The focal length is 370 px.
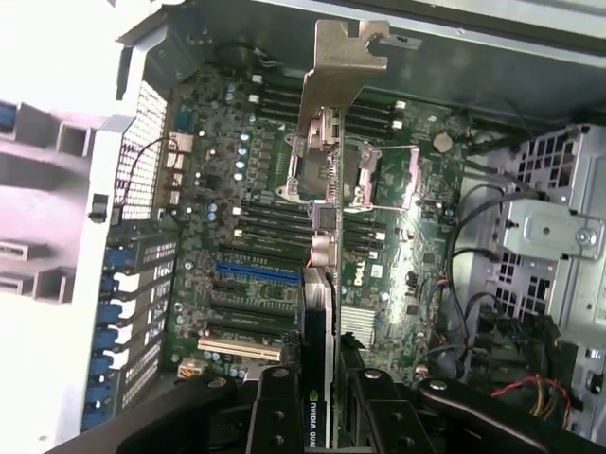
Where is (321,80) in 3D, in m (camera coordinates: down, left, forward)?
(-0.048, -0.006, 0.119)

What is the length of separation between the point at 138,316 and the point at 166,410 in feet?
0.829

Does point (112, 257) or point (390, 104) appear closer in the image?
point (112, 257)

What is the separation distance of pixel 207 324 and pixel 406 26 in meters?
0.321

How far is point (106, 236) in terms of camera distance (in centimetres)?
24.0

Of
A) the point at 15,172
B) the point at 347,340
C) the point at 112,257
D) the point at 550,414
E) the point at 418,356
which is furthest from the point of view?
the point at 418,356

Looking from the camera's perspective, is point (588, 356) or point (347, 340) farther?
point (588, 356)

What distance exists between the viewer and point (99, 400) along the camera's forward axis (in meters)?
0.277

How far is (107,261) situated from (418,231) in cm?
29.6

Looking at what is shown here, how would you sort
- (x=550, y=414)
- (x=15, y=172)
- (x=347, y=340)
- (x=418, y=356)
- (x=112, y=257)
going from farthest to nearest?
(x=418, y=356), (x=15, y=172), (x=550, y=414), (x=112, y=257), (x=347, y=340)

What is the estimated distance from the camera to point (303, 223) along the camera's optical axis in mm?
392

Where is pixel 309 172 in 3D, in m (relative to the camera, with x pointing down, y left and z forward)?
(-0.061, -0.007, 0.389)

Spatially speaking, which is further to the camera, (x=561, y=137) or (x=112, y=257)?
(x=561, y=137)

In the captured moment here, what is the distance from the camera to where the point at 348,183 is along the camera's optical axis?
0.392 meters

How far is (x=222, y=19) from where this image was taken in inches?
10.96

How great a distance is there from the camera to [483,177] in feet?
1.345

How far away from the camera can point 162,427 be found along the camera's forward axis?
3.20 inches

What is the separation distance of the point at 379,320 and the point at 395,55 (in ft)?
0.848

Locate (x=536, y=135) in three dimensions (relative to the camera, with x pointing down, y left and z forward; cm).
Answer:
(-10.1, -24.7, 38.8)

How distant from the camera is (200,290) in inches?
15.53

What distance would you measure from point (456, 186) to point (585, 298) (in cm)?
15.5

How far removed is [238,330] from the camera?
1.285 feet

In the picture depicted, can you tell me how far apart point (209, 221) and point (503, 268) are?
32.1 cm
